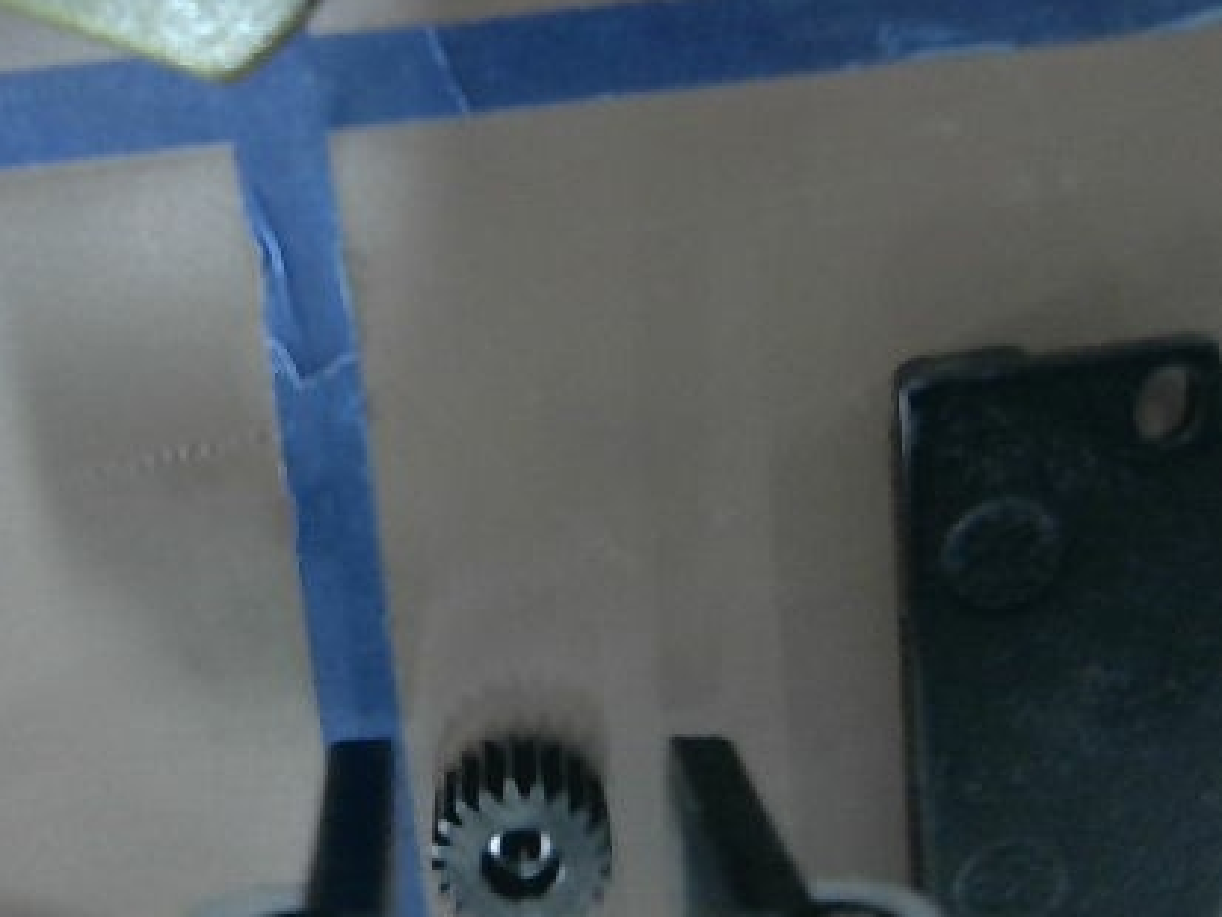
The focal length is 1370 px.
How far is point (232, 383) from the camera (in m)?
0.16
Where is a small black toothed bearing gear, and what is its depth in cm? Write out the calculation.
Pixel: (522, 829)
Edges: (433, 832), (608, 832)
Size in the image = 608 - 433 = 175 px
Real size ≈ 2.1 cm
Depth = focal length · real size / size in the image = 1370 · 2.1 / 175 = 16.4 cm
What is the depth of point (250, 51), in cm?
13.0
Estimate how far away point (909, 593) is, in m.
0.16
